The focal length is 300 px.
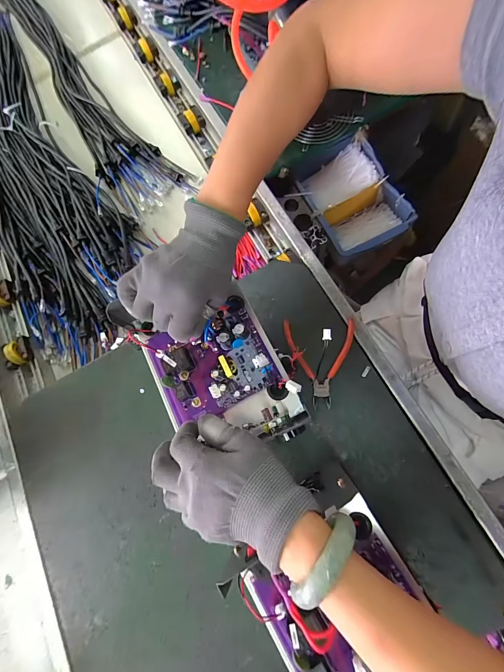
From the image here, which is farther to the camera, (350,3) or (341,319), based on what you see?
(341,319)

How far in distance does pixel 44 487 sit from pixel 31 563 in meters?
0.11

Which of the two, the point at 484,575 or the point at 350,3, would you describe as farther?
the point at 484,575

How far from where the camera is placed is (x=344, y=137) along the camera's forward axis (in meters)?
0.60

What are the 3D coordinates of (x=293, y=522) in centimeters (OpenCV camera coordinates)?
(3.1, 13.8, 22.5)

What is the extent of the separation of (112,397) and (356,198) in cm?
59.2

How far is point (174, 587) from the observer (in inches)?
17.58

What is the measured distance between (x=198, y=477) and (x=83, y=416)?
37.1 cm

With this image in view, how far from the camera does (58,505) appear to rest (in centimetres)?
49.3

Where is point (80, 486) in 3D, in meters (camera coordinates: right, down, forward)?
(-0.275, 0.243, 0.496)

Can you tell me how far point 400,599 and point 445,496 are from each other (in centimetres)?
25.9

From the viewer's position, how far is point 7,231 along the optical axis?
708mm

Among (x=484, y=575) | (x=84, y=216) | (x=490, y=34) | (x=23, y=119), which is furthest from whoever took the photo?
(x=23, y=119)

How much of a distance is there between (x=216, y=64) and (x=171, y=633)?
104.8cm

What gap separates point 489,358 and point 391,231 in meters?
0.38

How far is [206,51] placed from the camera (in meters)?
0.67

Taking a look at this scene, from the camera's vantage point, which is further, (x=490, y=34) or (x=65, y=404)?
(x=65, y=404)

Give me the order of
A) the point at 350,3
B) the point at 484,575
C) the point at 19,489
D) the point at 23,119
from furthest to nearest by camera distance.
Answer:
the point at 23,119 → the point at 19,489 → the point at 484,575 → the point at 350,3

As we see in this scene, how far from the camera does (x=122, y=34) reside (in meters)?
0.83

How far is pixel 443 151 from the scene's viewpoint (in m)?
0.88

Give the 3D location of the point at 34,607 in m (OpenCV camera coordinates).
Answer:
(-0.330, 0.414, 0.471)

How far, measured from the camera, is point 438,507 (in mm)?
418

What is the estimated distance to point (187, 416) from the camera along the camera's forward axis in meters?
0.35
